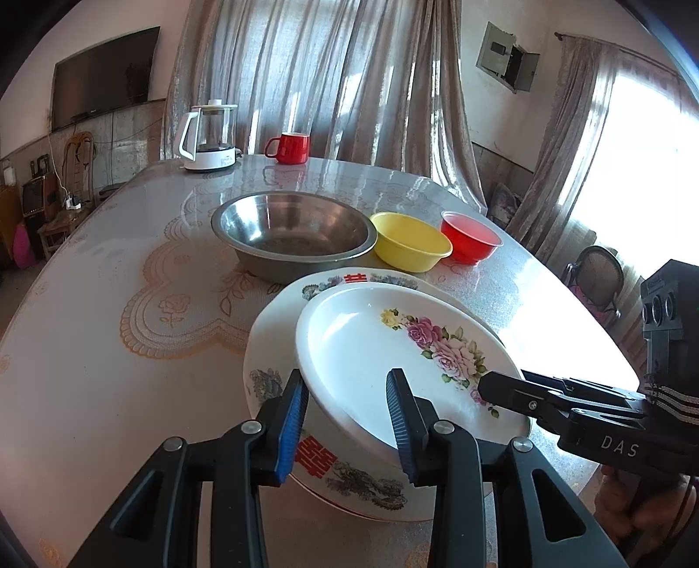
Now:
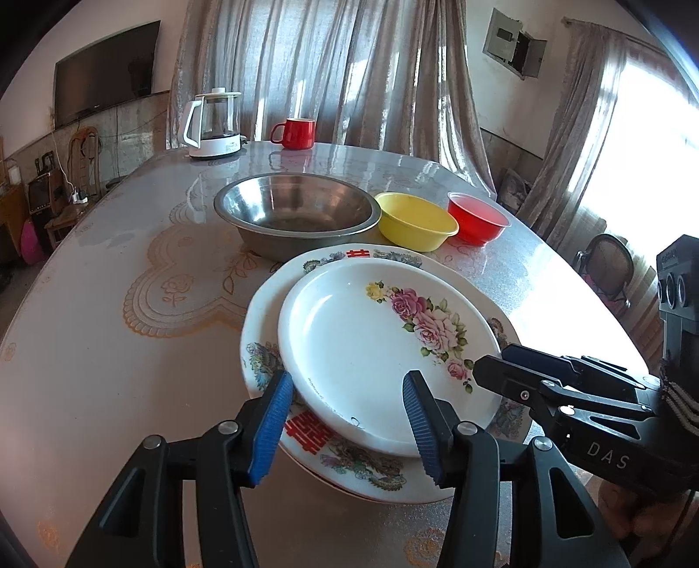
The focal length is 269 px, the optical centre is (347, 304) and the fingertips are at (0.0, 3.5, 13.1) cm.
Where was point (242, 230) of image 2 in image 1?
[239, 252]
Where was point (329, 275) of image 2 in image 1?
[338, 299]
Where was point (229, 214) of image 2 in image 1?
[226, 234]
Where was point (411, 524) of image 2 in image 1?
[411, 540]
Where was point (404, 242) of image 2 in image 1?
[399, 264]
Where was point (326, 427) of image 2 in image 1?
[329, 451]
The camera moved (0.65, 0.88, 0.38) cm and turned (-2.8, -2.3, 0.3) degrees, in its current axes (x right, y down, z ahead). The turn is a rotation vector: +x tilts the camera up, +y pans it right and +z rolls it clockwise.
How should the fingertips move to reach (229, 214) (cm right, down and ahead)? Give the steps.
Match in image 1: (226, 234)
Lens distortion: too large to triangulate
Depth by eye ≈ 21.3 cm
Right of the camera ≈ -10.5 cm
Down from the camera ≈ -8.0 cm
From the fingertips = (right, down, depth) - fingertips = (-10.5, -8.0, 21.3) - (0.0, 3.5, 13.1) = (-10.5, -11.5, 8.2) cm
Between the fingers? no
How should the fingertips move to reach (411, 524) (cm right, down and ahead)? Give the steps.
Match in image 1: (411, 540)
Lens distortion: too large to triangulate
Depth by eye ≈ 11.2 cm
Right of the camera ≈ 3.7 cm
Down from the camera ≈ 12.6 cm
From the fingertips = (right, down, depth) - fingertips = (3.7, 12.6, 11.2) - (0.0, 3.5, 13.1) = (3.7, 9.1, -1.9) cm
Between the fingers? no
